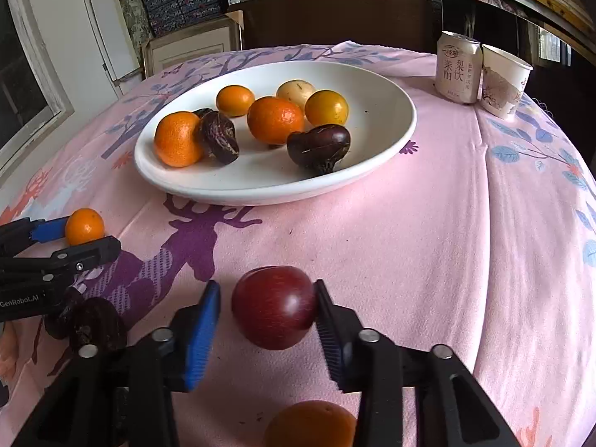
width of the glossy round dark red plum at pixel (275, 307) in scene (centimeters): 3.6
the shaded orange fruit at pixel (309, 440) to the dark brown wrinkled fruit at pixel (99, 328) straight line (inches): 4.7
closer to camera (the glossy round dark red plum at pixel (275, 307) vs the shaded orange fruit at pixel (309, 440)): shaded orange fruit
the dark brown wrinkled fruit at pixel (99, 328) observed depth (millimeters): 113
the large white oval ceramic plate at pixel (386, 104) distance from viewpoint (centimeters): 20.7
